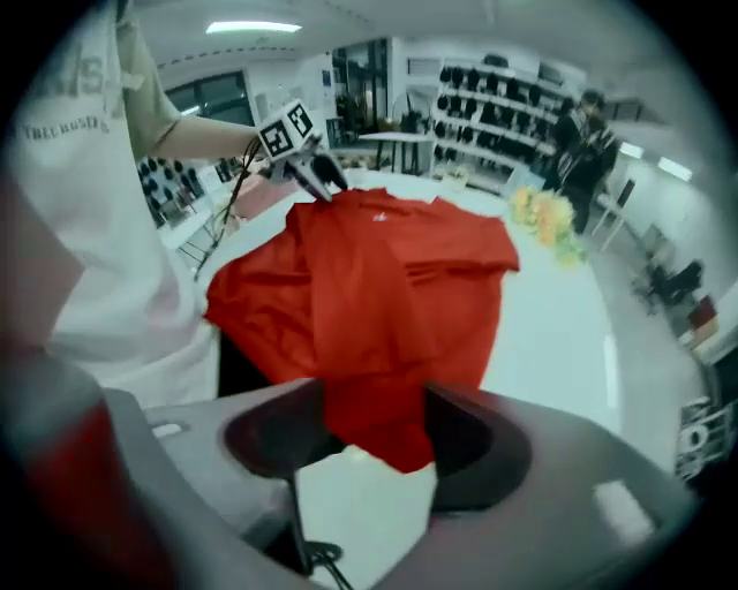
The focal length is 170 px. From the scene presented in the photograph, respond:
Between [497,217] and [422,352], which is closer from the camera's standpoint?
[422,352]

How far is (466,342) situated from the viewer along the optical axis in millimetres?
166

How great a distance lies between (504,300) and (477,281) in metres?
0.05

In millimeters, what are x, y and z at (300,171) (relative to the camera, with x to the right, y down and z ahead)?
(-121, -222, 260)

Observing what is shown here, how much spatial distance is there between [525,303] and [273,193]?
6.261 ft

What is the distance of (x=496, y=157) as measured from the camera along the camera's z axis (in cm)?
167.8

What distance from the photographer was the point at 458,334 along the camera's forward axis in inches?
6.82

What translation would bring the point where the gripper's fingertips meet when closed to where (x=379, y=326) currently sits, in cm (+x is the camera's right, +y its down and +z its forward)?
(1.9, -2.0, 7.4)

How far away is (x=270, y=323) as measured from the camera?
199 mm

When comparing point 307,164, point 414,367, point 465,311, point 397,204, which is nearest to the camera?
point 414,367

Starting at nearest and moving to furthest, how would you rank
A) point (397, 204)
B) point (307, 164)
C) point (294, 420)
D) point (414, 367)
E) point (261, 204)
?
point (294, 420) < point (414, 367) < point (307, 164) < point (397, 204) < point (261, 204)

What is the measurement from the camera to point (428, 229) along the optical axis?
0.28 meters

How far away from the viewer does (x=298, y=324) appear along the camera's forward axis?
0.19 meters

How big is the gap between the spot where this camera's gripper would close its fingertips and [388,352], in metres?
0.06

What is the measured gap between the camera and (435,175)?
2.41 m

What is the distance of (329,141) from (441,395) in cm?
557.7

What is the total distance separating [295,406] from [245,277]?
0.25 meters

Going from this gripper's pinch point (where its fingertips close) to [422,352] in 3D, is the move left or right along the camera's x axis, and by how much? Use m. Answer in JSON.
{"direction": "right", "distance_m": 0.060}

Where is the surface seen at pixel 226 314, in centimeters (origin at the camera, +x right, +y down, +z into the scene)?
(-20.2, 2.7, 20.7)

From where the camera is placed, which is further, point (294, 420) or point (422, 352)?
point (422, 352)

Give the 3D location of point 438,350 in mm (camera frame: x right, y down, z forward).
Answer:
(71, 56, 164)

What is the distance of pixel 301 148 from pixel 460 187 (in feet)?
1.25

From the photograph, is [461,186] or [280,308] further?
[461,186]

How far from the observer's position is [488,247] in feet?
0.82

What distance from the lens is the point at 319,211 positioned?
317 millimetres

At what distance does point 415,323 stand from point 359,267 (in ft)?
0.33

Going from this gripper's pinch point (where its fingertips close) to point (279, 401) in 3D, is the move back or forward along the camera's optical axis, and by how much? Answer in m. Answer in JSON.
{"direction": "back", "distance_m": 0.045}
